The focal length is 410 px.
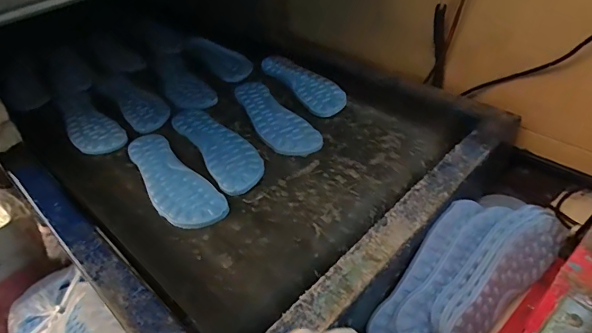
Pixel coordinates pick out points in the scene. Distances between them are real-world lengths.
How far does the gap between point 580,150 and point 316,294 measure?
478 mm

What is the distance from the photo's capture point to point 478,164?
562 mm

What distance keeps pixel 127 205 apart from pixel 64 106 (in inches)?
18.13

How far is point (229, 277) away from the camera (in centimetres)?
47.4

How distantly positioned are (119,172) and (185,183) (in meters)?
0.118

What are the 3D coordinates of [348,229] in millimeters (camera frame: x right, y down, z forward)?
(66, 79, 521)

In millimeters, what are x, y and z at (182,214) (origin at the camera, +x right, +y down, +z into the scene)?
(-148, 63, 542)

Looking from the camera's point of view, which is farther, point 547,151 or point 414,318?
point 547,151

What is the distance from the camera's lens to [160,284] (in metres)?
0.462

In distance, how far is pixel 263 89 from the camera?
0.767 m

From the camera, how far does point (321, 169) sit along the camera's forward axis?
59.4cm

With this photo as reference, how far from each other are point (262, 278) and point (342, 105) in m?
0.351

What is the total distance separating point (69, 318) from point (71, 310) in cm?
1.6

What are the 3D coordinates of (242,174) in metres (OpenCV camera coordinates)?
(-0.077, 0.011, 0.590)

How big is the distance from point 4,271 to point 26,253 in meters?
0.066

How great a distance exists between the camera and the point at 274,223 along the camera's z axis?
52.3cm

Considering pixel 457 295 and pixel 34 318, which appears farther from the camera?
pixel 34 318

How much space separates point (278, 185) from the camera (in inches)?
22.76

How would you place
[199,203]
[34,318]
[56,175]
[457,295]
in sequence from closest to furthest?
[457,295] < [199,203] < [56,175] < [34,318]

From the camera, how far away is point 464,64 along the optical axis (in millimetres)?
672

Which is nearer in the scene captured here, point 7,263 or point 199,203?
point 199,203

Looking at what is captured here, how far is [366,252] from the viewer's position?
0.469m

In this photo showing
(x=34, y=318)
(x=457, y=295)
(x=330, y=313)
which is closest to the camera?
(x=330, y=313)
